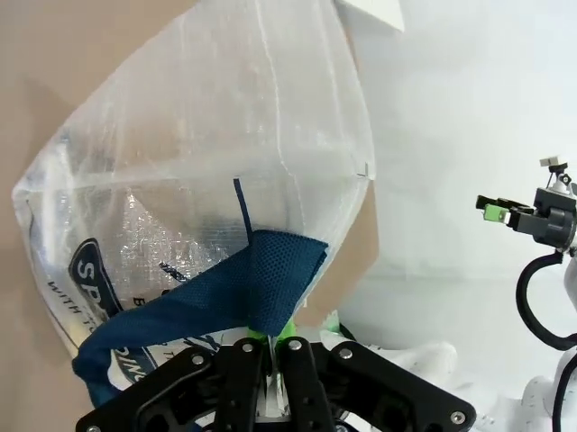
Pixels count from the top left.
| pixel (113, 407) distance from viewpoint | 3 inches |
| more remote of pixel (366, 257) and pixel (269, 296) | Pixel (366, 257) |
| pixel (18, 272) z distance from camera | 9 inches |
| measured distance pixel (367, 240) to pixel (18, 272) | 30 inches |
| viewer distance to pixel (307, 404) | 3 inches |
| pixel (366, 257) distance from pixel (307, 404) | 31 inches |
